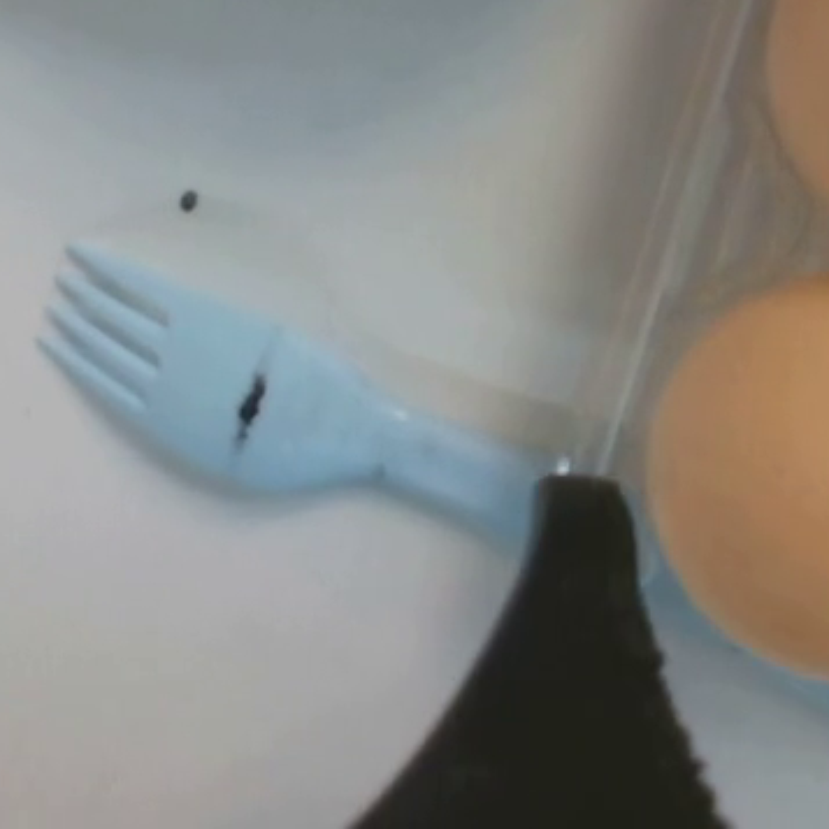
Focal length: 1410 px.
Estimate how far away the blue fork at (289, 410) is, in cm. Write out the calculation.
Physical size: about 2.5 cm
Endpoints: (254, 491), (318, 344)
Size in pixels = sqrt((318 - 254)^2 + (491 - 344)^2) = 160 px
Distance from the camera = focal length * physical size / size in pixels = 1410 * 2.5 / 160 = 22.0 cm
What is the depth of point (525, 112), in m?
0.202
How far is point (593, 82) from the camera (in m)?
0.198
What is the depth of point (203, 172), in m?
0.216
